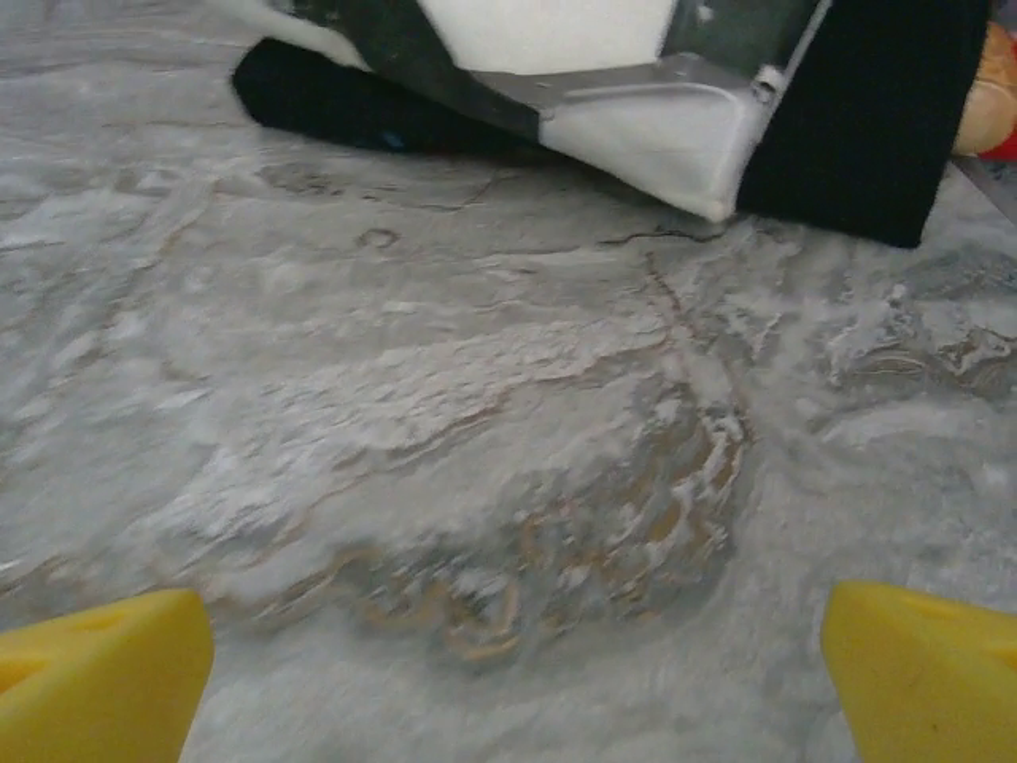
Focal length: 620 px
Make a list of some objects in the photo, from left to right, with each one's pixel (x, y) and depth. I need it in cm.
- black fabric strap: [280, 85], 24.7 cm
- black fabric strap: [862, 137], 21.4 cm

